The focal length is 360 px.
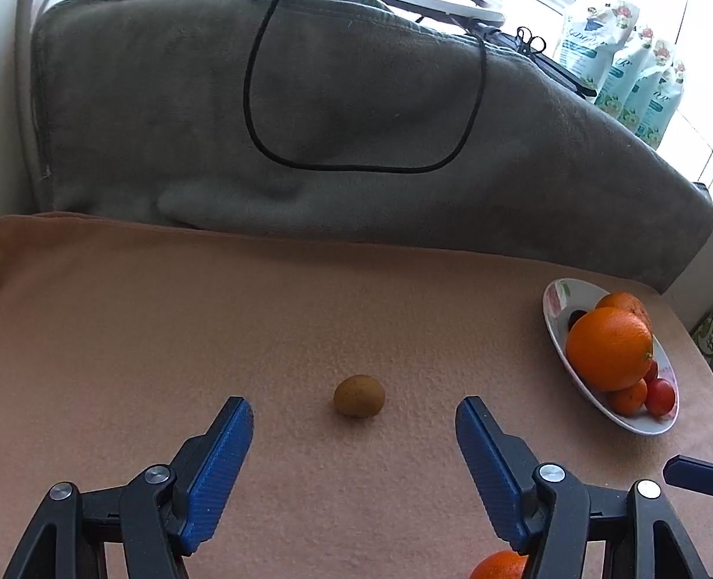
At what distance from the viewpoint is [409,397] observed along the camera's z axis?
0.212 m

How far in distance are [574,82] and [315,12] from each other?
0.274 meters

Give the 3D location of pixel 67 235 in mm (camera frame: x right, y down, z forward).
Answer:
(-222, -45, 207)

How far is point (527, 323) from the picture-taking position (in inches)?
11.56

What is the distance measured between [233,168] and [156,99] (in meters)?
0.081

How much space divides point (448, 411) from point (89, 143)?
12.84 inches

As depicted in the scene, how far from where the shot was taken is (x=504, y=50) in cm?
22.6

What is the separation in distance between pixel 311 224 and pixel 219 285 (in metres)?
0.082

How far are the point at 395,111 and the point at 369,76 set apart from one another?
0.033m

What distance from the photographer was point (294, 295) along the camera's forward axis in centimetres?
25.1

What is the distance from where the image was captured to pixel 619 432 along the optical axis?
0.220 m

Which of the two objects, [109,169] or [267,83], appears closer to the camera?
[267,83]

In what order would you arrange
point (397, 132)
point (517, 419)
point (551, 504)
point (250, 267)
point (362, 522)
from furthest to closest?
point (250, 267), point (397, 132), point (517, 419), point (362, 522), point (551, 504)

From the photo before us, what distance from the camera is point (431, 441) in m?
0.192

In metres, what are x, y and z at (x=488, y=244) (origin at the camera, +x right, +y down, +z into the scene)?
(0.124, -0.043, 0.319)

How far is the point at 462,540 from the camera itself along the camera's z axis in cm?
14.8

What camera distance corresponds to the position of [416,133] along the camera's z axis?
0.239 metres

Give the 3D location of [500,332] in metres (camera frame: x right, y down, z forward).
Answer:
(0.118, 0.034, 0.276)

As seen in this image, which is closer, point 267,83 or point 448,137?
point 267,83

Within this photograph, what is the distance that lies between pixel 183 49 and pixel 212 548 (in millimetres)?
288

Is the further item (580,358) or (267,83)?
(580,358)

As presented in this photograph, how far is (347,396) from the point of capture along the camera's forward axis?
0.185 metres

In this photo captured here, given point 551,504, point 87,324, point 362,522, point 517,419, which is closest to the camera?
point 551,504
